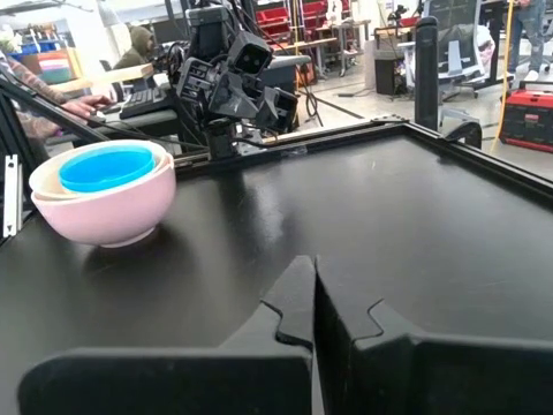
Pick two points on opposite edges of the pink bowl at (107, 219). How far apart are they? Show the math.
Physical size ~ 16.2 cm
Opposite edges: (52, 226), (174, 192)
Size in the image = sqrt((174 - 52)**2 + (226 - 192)**2) = 127 px
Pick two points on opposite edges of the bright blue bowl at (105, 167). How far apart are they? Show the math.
Physical size ~ 13.4 cm
Opposite edges: (60, 177), (153, 159)
Size in the image = sqrt((153 - 60)**2 + (177 - 159)**2) = 95 px
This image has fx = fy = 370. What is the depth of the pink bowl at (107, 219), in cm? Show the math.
Depth = focal length * physical size / size in the image = 370 * 16.2 / 127 = 47.2 cm
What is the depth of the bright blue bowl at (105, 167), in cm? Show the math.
Depth = focal length * physical size / size in the image = 370 * 13.4 / 95 = 52.2 cm
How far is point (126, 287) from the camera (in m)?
0.426
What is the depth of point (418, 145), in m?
0.745
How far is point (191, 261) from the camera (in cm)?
46.2
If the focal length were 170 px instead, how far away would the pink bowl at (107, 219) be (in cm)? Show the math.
Depth = focal length * physical size / size in the image = 170 * 16.2 / 127 = 21.7 cm
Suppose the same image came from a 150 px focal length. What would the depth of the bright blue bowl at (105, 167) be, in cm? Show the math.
Depth = focal length * physical size / size in the image = 150 * 13.4 / 95 = 21.2 cm
